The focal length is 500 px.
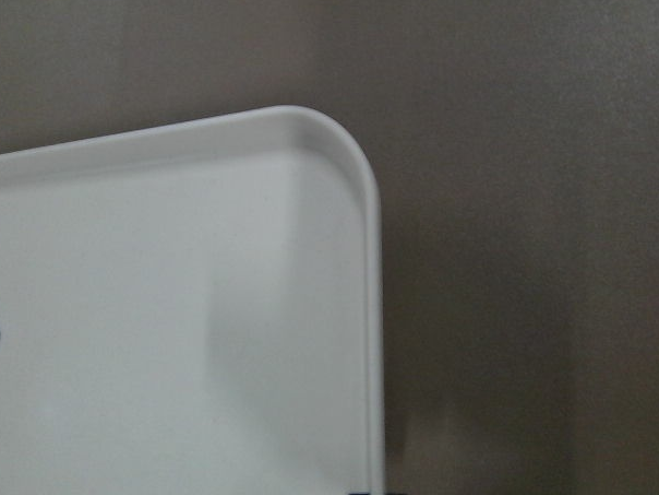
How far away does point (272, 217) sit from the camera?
20.5 cm

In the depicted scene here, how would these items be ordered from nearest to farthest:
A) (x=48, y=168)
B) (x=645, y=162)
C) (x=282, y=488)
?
(x=645, y=162)
(x=282, y=488)
(x=48, y=168)

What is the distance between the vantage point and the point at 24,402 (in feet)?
0.762

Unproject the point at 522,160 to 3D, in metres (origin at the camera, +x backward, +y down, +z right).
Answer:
(-0.179, -0.031, 0.069)

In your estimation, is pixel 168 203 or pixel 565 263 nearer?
pixel 565 263

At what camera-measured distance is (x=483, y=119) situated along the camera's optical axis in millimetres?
185

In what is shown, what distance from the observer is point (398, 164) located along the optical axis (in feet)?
0.637

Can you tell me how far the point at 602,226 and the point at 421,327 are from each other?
0.071 metres

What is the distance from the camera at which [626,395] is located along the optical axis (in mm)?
163

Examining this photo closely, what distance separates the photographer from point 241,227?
209 millimetres

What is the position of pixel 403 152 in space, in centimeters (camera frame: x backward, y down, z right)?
(-19.4, -3.7, 2.8)

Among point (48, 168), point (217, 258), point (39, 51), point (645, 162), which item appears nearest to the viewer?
point (645, 162)

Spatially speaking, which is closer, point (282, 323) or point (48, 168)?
point (282, 323)

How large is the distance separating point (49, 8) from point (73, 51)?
3.3 centimetres

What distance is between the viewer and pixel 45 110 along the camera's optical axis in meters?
0.266

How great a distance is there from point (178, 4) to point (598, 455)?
25.4 centimetres

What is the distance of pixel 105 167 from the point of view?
0.769 feet

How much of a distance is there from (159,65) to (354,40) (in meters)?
0.098

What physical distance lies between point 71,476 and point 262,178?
154 millimetres

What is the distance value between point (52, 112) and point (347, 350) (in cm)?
20.1

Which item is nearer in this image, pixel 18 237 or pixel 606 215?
pixel 606 215

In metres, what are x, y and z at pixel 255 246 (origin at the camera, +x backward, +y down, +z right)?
(-0.206, 0.000, -0.030)

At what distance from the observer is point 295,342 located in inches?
7.70
